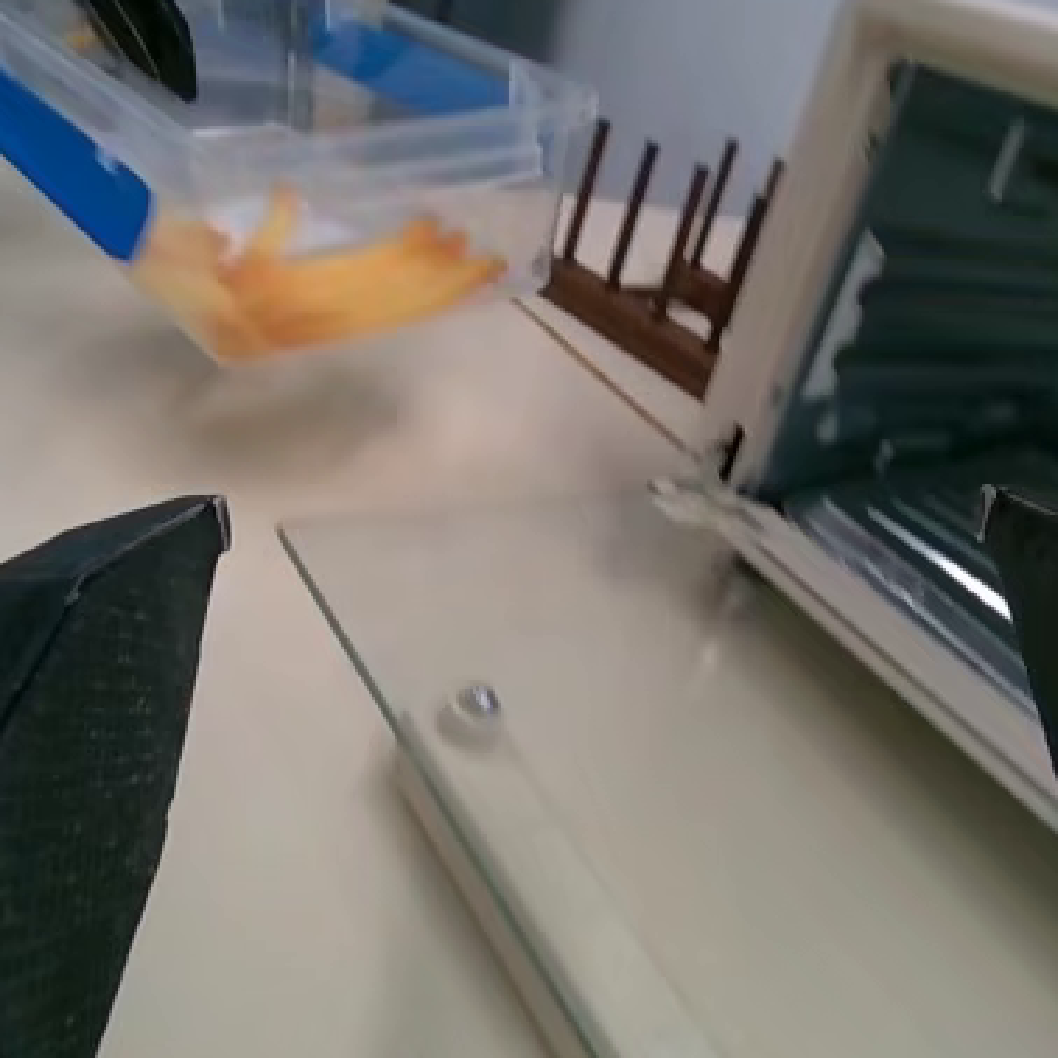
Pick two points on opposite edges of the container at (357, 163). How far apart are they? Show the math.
Real size ≈ 16.7 cm
Edge pixels: (15, 163), (566, 163)
Size in the image = 566 − 15 = 551 px
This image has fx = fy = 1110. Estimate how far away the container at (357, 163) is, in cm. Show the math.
Distance = focal length × real size / size in the image = 1110 × 16.7 / 551 = 33.6 cm
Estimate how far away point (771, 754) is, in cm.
27.9
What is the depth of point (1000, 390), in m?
0.402
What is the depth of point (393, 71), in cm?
42.2
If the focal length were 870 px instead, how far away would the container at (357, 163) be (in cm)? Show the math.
Distance = focal length × real size / size in the image = 870 × 16.7 / 551 = 26.4 cm
